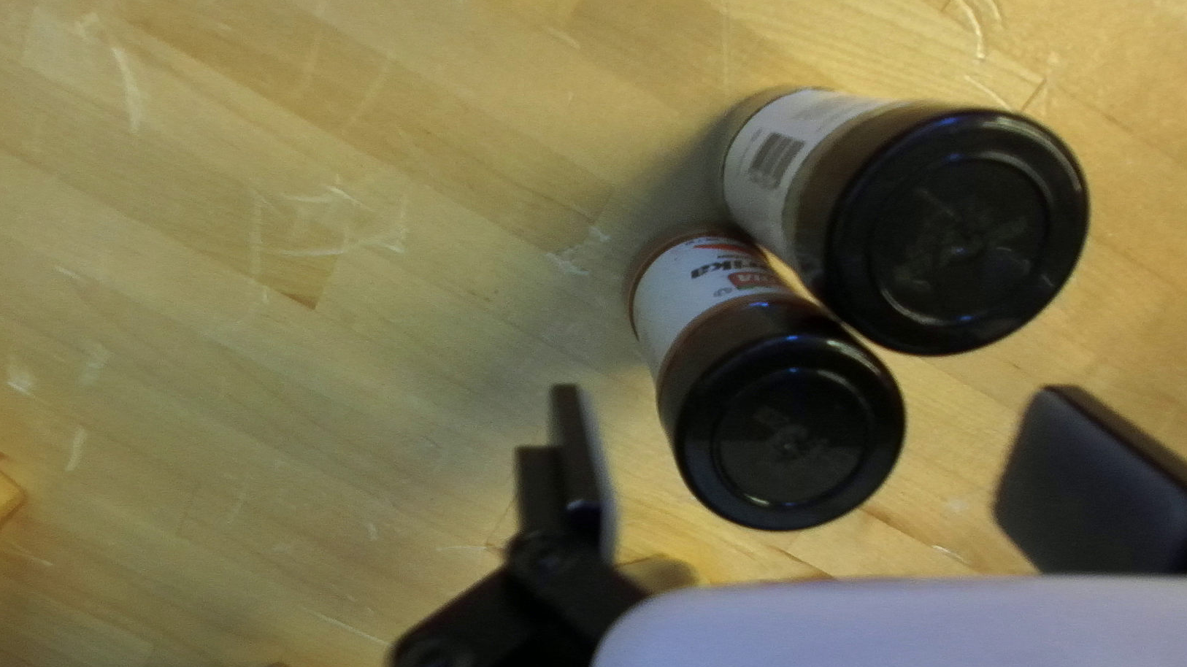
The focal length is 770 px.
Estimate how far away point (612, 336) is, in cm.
25.8
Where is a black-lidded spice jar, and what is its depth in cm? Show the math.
Pixel: (915, 199)
Edges: (886, 345), (913, 101)
Size in the image = sqrt((913 - 886)**2 + (345 - 101)**2) = 245 px
True size ~ 4.4 cm
Depth = focal length * true size / size in the image = 770 * 4.4 / 245 = 13.8 cm
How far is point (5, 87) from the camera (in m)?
0.242
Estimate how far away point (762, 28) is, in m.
0.221
